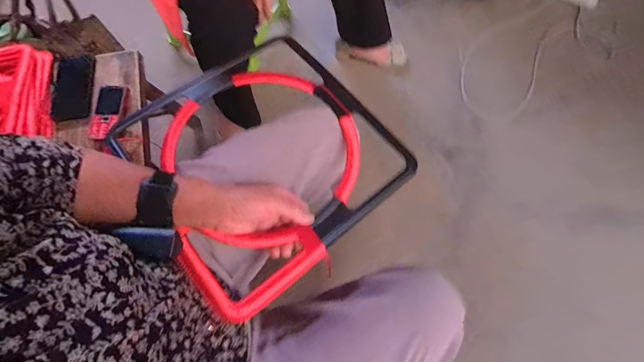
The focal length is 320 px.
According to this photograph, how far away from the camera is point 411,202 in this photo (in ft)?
3.471

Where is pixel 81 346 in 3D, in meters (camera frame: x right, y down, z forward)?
(-0.148, 0.102, 0.196)

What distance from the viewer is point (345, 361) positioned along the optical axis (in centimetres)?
34.9

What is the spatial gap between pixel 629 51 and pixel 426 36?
679mm

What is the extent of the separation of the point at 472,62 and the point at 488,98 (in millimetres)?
157

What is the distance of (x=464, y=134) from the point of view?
0.991m

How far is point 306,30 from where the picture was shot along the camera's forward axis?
1212 mm

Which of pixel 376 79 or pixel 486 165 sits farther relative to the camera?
pixel 376 79

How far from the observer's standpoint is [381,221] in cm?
107.9

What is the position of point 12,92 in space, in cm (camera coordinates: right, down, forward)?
(-62.5, -17.8, 64.2)

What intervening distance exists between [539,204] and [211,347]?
34.25 inches

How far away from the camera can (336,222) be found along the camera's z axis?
409 millimetres

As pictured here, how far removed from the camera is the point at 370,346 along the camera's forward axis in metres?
0.357

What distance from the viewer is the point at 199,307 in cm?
33.8

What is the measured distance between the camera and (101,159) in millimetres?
345

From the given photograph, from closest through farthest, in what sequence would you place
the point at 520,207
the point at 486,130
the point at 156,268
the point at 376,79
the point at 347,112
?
the point at 156,268, the point at 347,112, the point at 520,207, the point at 486,130, the point at 376,79

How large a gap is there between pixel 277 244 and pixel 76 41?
2.853 ft

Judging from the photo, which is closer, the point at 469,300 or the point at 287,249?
the point at 287,249

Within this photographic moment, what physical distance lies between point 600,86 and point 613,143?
0.218 m

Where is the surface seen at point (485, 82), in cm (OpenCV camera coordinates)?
(53.0, -32.0, 103.0)

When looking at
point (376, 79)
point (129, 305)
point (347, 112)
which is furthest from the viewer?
point (376, 79)

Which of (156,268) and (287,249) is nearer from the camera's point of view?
(156,268)

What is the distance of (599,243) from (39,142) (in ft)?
3.621
